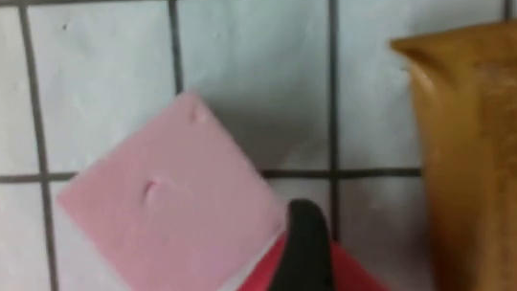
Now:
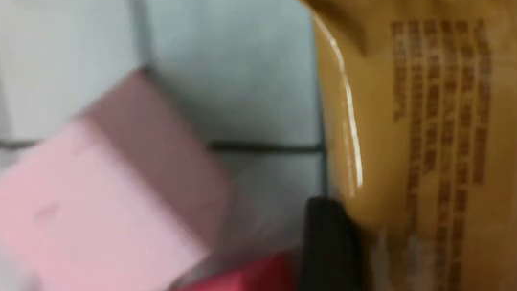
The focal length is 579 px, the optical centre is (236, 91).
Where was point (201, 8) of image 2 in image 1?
[231, 50]
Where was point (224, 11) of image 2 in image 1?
[252, 53]
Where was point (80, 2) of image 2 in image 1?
[124, 46]
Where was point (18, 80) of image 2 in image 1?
[65, 117]
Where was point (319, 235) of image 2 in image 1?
on the gripper
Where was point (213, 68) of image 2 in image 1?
[241, 103]
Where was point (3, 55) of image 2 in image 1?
[52, 94]
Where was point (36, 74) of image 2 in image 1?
[82, 111]
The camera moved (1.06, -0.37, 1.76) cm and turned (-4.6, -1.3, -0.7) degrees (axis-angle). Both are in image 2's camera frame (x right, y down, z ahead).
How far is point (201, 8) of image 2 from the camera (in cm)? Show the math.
Same point in image 1: (231, 50)
Lens distortion: small
With the camera's turn undone = (231, 50) rotated by (4.6, 1.3, 0.7) degrees = (245, 3)
Disparity in x = 245 - 201 = 44 px
Pixels from centre = 245 - 236 = 9 px
Depth = (focal length × move right - pixels from centre × move ahead) / disparity = (579 × 1.06 - 9 × 1.76) / 44 = (613.74 - 15.84) / 44 = 597.9 / 44 = 13.6 cm
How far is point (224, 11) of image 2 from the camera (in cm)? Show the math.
Same point in image 1: (252, 53)
Lens distortion: small
With the camera's turn undone = (252, 53) rotated by (4.6, 1.3, 0.7) degrees = (266, 6)
Disparity in x = 266 - 224 = 42 px
Pixels from centre = 266 - 236 = 30 px
Depth = (focal length × move right - pixels from centre × move ahead) / disparity = (579 × 1.06 - 30 × 1.76) / 42 = (613.74 - 52.8) / 42 = 560.94 / 42 = 13.4 cm
